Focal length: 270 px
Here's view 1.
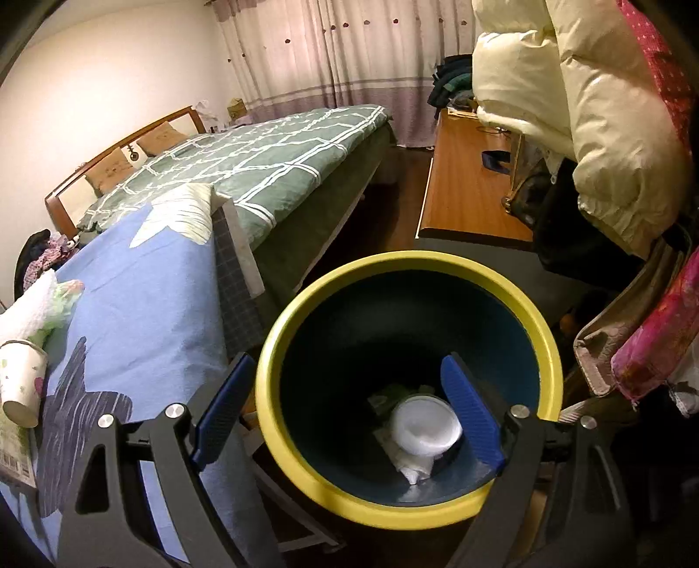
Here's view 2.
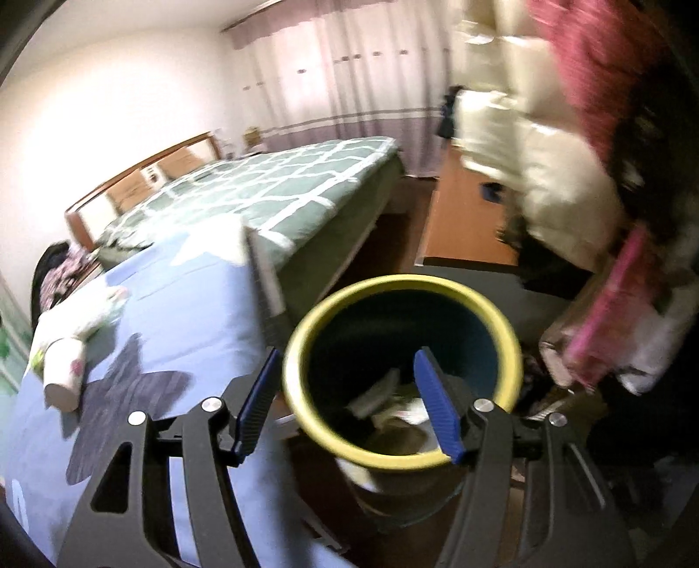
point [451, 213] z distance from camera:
29 in
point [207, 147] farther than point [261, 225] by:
65 in
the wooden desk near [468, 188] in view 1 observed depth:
24 in
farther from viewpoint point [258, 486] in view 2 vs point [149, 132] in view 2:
point [149, 132] in view 2
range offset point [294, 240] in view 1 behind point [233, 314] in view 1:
12 in
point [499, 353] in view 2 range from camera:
9 in
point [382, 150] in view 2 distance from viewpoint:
65 in
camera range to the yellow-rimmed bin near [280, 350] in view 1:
8 in
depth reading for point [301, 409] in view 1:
9 in
